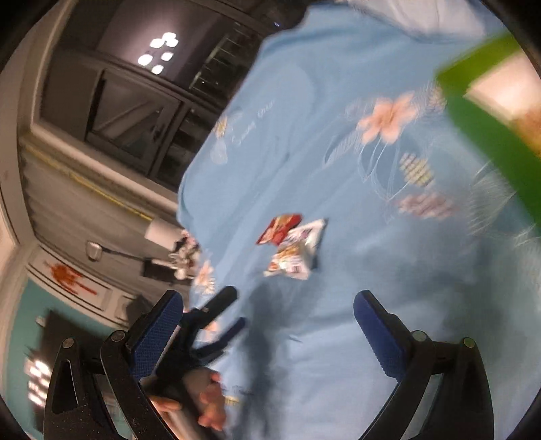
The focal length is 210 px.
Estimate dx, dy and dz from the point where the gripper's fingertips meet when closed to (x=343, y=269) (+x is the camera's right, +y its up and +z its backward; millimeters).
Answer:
(78, -4, -81)

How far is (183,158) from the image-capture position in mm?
1200

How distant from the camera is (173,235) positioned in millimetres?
1172

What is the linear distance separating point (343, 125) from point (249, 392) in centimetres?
44.9

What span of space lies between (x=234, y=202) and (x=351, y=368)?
0.534 meters

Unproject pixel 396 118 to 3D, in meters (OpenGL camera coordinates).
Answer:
(0.174, 0.154, -0.214)

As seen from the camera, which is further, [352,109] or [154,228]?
[154,228]

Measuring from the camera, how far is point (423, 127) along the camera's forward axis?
0.563 ft

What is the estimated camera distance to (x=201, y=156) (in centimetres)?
61.4

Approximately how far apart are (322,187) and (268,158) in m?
0.242

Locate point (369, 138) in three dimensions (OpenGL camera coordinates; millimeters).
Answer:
(143, 132, -250)

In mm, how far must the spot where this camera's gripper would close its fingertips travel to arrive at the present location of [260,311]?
190

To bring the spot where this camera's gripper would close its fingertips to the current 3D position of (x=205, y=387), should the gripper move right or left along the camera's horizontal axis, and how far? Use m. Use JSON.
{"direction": "left", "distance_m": 0.066}

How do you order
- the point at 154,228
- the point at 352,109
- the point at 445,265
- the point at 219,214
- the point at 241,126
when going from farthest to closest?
the point at 154,228 → the point at 219,214 → the point at 241,126 → the point at 352,109 → the point at 445,265

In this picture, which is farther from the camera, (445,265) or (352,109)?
(352,109)

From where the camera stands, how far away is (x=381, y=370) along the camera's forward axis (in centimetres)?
12.1

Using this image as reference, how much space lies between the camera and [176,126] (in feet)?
3.359

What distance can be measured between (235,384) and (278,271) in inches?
7.76

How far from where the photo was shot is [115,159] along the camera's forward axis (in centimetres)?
113.5

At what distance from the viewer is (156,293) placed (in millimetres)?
2012

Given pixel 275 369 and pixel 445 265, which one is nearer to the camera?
pixel 445 265

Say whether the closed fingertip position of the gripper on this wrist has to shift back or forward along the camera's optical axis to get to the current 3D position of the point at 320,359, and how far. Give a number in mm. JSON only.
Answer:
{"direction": "forward", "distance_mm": 46}

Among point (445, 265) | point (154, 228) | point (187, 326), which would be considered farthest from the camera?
point (154, 228)

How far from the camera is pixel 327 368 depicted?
0.163m

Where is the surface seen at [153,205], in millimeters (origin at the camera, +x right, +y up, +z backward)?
(-809, 178, -1294)

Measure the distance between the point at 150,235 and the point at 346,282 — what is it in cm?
120.6

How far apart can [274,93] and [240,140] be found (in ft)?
0.519
